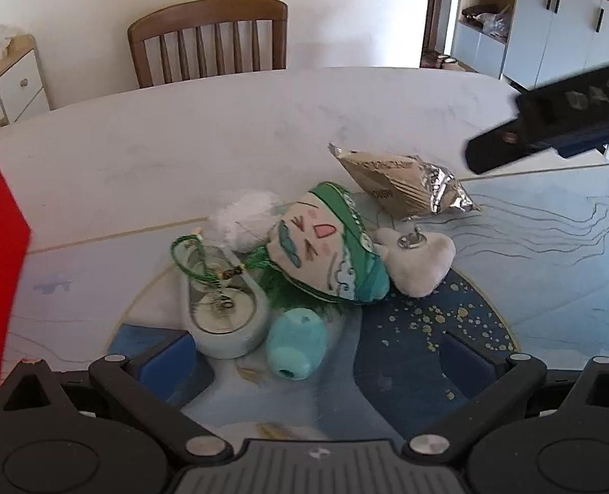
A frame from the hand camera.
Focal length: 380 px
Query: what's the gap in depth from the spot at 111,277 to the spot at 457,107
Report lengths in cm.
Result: 18.8
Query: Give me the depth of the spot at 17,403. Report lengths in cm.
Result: 6.4
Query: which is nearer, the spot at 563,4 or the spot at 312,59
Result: spot at 312,59
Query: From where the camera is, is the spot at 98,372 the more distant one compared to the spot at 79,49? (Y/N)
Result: N.
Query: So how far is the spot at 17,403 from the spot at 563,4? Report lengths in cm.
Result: 250.1
